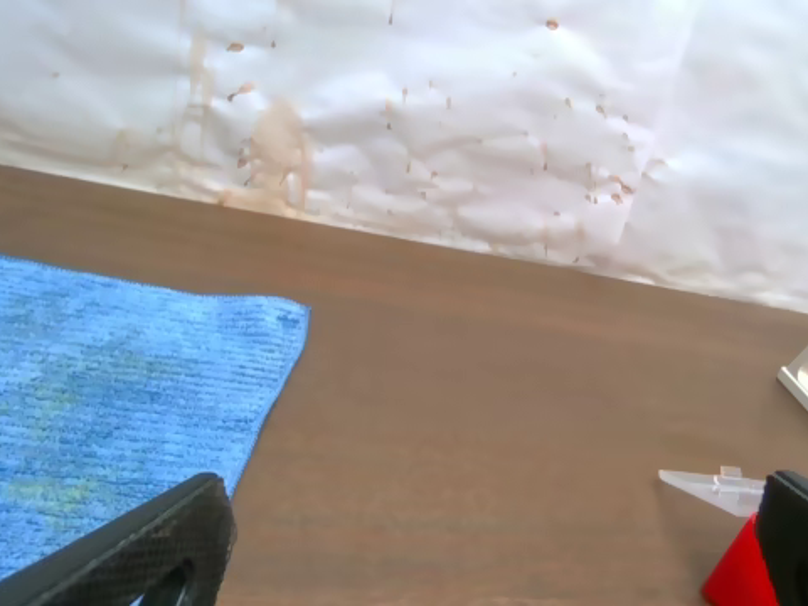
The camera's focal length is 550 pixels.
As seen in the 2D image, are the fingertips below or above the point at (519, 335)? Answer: In the 2D image, the fingertips are below the point at (519, 335).
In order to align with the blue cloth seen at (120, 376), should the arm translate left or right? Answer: The blue cloth seen at (120, 376)? left.
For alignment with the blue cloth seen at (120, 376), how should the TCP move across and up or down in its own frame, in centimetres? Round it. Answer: It's 23 cm to the left and 11 cm down in the gripper's frame.
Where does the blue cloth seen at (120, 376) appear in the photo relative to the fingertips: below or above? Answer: The blue cloth seen at (120, 376) appears above the fingertips in the photo.
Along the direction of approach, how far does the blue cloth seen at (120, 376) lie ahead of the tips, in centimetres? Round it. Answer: Close to 19 cm.
